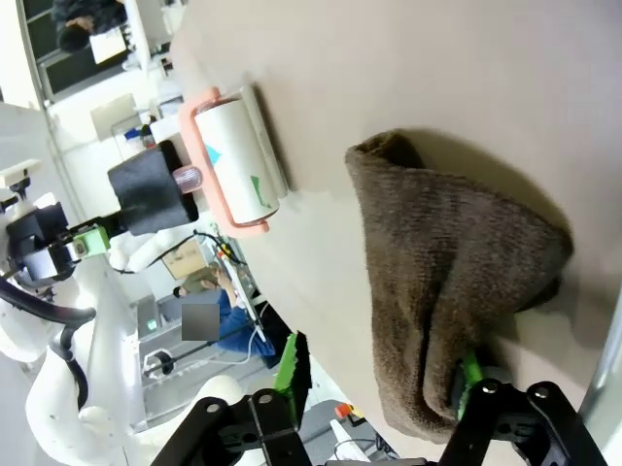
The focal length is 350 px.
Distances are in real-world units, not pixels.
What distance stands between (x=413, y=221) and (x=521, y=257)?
4.4cm

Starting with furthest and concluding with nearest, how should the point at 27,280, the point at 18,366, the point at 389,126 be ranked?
1. the point at 18,366
2. the point at 27,280
3. the point at 389,126

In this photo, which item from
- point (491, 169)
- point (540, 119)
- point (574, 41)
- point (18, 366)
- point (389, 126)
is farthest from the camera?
point (18, 366)

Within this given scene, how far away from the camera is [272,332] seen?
2.38m

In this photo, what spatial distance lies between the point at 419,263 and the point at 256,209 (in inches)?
7.27

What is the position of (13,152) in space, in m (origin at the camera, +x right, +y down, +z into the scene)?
(-3.263, -1.014, 2.891)

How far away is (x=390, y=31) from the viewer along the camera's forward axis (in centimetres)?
12.5

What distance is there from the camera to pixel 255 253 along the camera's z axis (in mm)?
647

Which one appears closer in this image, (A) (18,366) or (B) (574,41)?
(B) (574,41)

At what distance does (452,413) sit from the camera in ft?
0.45

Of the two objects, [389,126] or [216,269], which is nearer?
[389,126]

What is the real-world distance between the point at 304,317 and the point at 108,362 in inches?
154.82

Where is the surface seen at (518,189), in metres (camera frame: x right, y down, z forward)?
(0.073, -0.019, 0.106)

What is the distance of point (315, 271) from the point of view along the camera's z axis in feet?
1.18

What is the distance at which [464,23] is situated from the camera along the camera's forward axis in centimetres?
9.3

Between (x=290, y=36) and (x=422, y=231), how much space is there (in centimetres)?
15.0

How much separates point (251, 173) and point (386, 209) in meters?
0.17

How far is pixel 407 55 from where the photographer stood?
0.407ft

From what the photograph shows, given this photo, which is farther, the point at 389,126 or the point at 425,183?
the point at 389,126

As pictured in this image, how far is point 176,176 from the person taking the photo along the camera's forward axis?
29.7cm

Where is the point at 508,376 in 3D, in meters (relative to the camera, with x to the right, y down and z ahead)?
(0.099, 0.065, 0.146)

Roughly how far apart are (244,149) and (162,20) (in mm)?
1304

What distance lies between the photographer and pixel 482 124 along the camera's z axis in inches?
4.27
